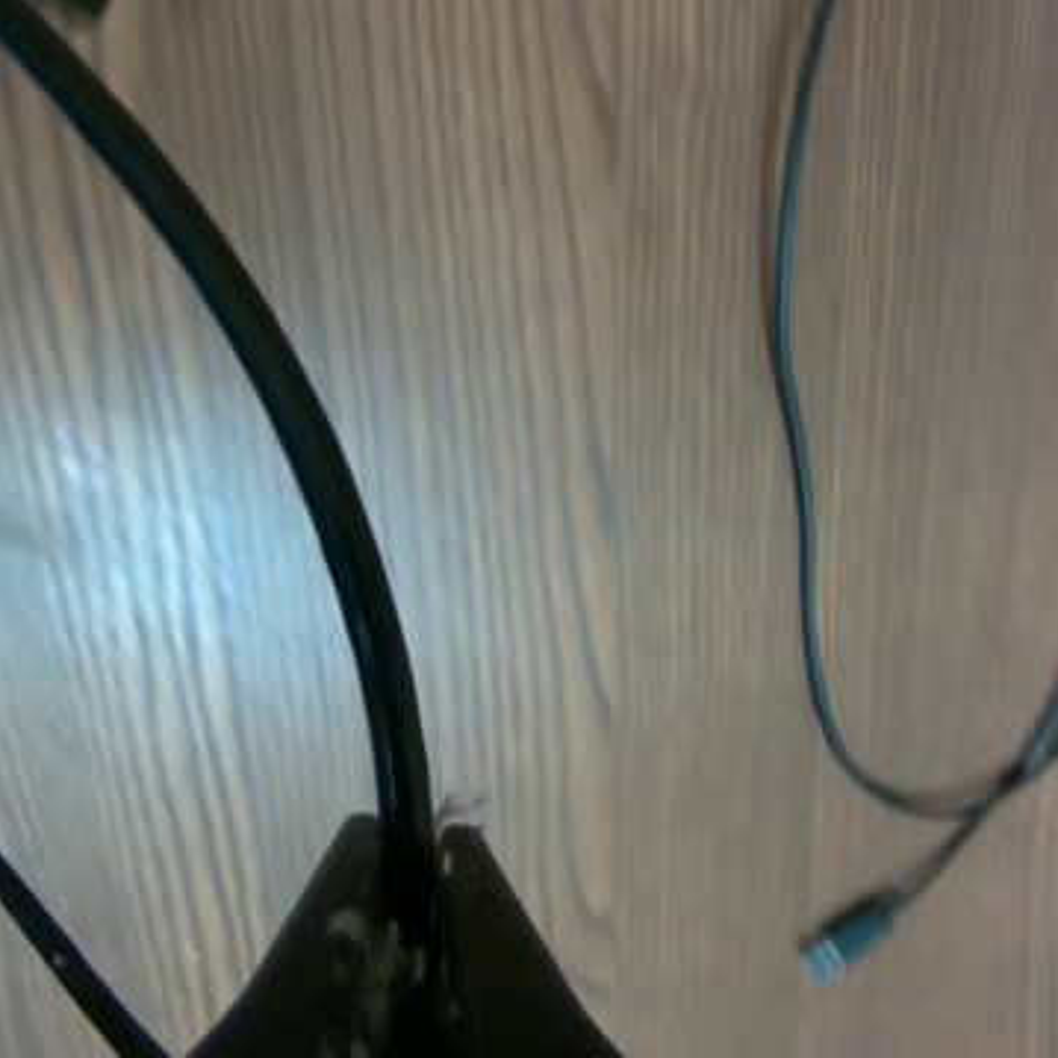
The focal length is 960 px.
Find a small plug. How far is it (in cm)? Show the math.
Pixel: (850, 935)
Edges: (809, 970), (895, 894)
Size in the image = sqrt((895 - 809)**2 + (970 - 894)**2) = 115 px
Physical size ~ 4.8 cm
Distance = focal length * physical size / size in the image = 960 * 4.8 / 115 = 40.1 cm
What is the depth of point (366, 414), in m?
0.26
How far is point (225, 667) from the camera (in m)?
0.27
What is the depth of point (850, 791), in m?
0.37
